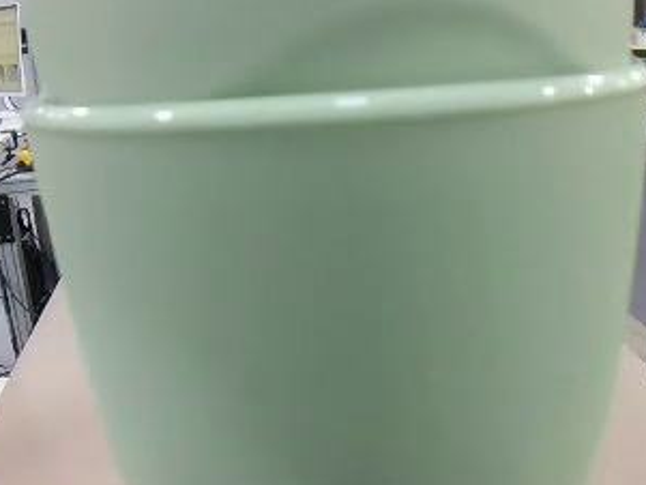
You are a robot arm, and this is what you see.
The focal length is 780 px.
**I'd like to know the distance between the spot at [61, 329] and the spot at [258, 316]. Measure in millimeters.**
Measured point to point, the spot at [61, 329] and the spot at [258, 316] are 810 mm apart.

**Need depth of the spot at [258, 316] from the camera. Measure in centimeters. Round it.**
The spot at [258, 316] is at a depth of 7 cm.

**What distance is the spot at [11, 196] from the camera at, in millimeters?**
From the viewpoint of this photo, the spot at [11, 196] is 2295 mm away.

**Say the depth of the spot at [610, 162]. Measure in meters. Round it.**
From the viewpoint of this photo, the spot at [610, 162] is 0.07 m away.

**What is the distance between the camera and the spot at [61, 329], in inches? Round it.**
The depth of the spot at [61, 329] is 32 in.

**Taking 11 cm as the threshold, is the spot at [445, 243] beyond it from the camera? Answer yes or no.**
no

